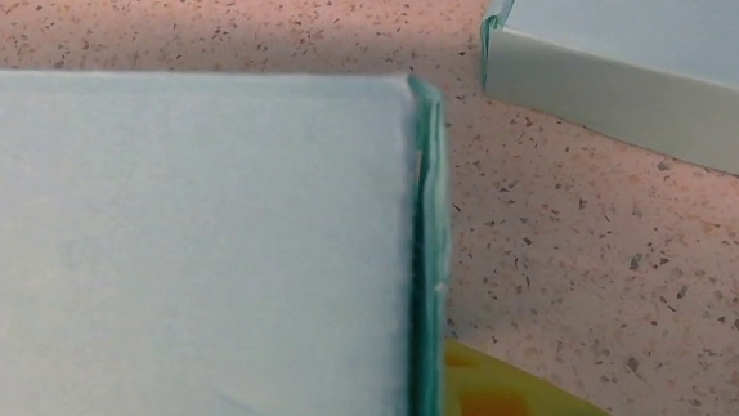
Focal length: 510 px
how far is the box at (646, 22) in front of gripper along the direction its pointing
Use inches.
Roughly 3 inches.
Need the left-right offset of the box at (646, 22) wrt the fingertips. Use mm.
My estimate is 71 millimeters right.
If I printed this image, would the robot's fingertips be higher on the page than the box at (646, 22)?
No.
